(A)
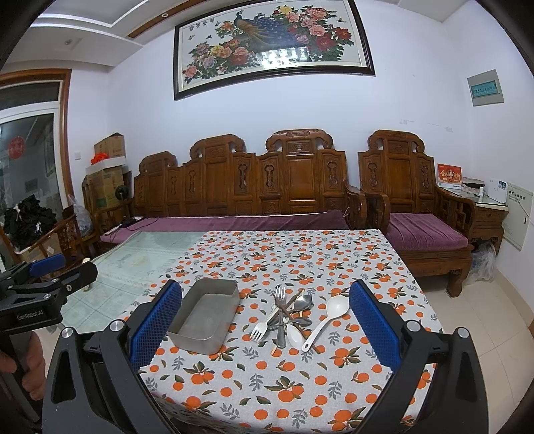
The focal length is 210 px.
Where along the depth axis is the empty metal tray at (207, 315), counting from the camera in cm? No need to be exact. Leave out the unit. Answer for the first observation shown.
46
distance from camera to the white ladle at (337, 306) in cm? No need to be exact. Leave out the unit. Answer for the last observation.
44
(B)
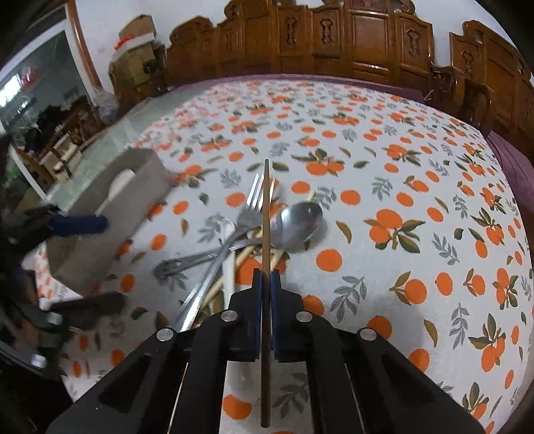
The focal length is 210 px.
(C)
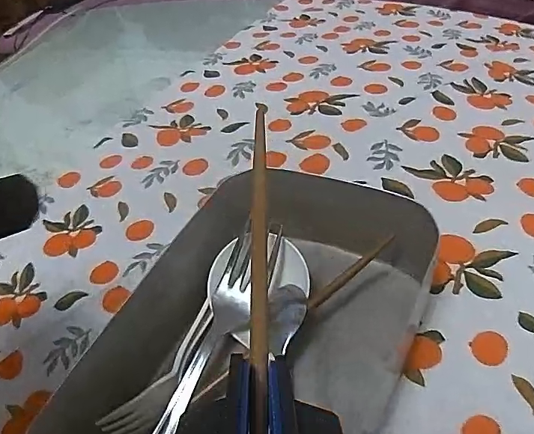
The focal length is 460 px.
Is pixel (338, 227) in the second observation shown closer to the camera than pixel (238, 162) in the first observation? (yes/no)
Yes.
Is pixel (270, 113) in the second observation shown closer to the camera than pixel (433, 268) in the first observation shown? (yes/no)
Yes.
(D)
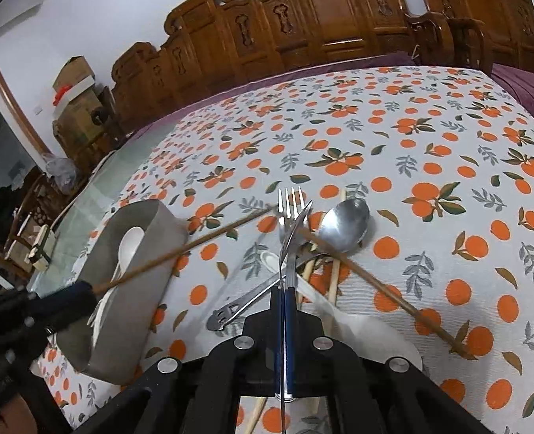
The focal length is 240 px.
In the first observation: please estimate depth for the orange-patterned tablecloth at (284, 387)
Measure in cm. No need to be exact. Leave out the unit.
27
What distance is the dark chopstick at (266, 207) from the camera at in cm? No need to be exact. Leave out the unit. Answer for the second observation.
16
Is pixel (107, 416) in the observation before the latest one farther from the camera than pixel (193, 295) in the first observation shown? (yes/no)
No.
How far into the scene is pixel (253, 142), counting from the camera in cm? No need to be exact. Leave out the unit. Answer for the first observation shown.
160
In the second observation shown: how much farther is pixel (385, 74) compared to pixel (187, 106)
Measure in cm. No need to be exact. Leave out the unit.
20
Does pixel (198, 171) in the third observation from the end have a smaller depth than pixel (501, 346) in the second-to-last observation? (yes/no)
No.
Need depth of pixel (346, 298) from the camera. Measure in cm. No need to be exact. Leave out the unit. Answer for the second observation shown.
14
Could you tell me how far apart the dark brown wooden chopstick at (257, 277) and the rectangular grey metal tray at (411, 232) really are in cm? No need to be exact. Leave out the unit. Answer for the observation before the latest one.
12
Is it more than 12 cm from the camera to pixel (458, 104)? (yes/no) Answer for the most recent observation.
Yes.
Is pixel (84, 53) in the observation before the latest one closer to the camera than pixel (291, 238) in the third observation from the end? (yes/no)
No.
